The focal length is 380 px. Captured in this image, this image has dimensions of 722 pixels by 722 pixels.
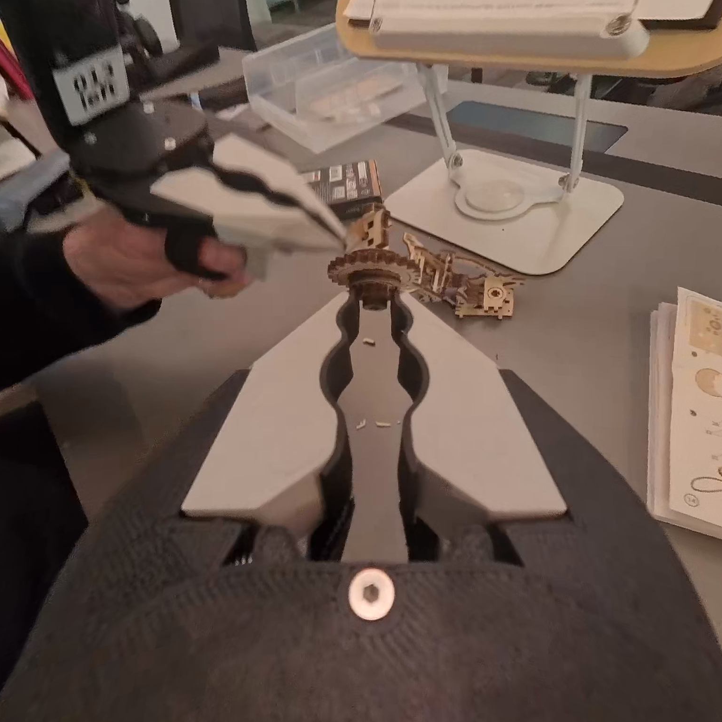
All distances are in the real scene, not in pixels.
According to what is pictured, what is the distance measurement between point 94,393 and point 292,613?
1.307 feet

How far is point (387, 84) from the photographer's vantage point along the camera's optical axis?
550 mm

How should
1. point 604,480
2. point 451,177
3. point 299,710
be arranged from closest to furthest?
1. point 299,710
2. point 604,480
3. point 451,177

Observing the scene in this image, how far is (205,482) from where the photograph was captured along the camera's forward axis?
0.231 feet

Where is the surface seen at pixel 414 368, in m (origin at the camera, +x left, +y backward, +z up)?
(-0.015, -0.101, -0.001)

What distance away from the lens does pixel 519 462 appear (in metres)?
0.07

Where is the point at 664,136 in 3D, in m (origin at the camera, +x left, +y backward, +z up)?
(-0.367, -0.423, 0.273)

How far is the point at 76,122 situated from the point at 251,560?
253mm

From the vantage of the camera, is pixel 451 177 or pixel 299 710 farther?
pixel 451 177

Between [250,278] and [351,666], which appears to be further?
[250,278]

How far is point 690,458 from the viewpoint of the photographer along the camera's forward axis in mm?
213

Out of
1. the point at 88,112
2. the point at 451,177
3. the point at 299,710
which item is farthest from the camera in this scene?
the point at 451,177

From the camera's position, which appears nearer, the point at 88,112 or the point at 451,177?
the point at 88,112

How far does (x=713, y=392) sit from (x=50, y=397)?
21.10 inches

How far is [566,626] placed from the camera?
4.9 centimetres

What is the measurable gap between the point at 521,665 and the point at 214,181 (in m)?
0.22

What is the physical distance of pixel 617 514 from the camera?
64 millimetres

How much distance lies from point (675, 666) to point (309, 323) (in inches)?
3.81

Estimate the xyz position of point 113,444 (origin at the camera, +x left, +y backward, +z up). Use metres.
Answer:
(0.204, -0.331, -0.066)

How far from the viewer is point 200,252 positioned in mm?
213

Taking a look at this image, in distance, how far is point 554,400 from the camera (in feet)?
0.89

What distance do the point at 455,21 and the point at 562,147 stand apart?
10.45 inches

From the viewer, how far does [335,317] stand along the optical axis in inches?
4.47
